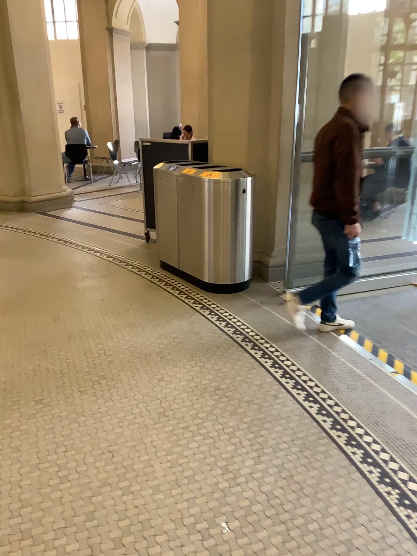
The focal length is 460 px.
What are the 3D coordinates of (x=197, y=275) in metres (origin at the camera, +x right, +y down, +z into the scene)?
(-0.10, 0.00, 4.05)

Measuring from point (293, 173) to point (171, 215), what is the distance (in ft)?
3.69

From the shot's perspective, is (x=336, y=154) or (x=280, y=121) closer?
(x=336, y=154)

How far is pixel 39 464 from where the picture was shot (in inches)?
81.9

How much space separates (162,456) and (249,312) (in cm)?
166

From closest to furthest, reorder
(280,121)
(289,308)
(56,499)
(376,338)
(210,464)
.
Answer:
(56,499) < (210,464) < (376,338) < (289,308) < (280,121)

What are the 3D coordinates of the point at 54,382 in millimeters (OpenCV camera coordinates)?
(-904, 617, 2701)

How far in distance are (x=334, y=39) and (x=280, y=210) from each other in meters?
1.46

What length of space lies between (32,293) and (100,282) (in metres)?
0.58

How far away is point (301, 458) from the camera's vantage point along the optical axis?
2.11 meters

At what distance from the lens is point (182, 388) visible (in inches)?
104

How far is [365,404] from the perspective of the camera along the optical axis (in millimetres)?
2484

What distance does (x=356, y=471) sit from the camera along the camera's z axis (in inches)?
80.0

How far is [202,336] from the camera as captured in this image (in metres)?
3.24

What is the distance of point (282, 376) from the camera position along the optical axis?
2.75 m

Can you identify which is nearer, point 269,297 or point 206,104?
point 269,297

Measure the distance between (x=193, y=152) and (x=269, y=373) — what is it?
2767 millimetres

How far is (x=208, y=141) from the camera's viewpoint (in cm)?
458

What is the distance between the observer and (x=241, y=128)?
4.09 m

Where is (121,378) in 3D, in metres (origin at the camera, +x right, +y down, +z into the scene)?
(-0.52, 0.60, 2.74)

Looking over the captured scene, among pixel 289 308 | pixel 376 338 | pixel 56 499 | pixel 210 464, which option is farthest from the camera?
pixel 289 308

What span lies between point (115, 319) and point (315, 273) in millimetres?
1940

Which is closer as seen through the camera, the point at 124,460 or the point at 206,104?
the point at 124,460
